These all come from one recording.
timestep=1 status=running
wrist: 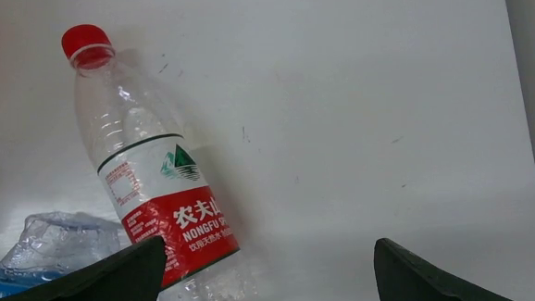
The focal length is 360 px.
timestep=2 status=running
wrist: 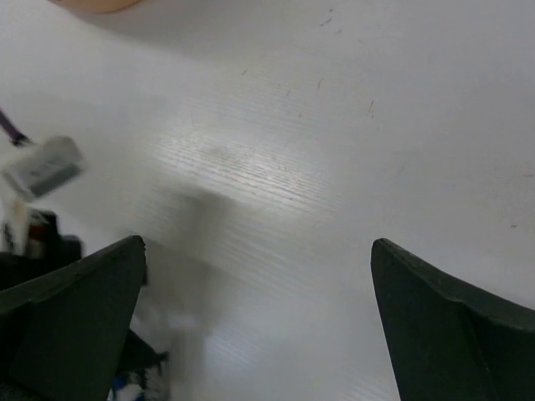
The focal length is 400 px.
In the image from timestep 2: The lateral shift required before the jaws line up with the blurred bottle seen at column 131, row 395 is 97 millimetres to the left.
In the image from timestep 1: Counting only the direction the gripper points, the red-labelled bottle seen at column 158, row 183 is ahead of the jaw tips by 69 millimetres.
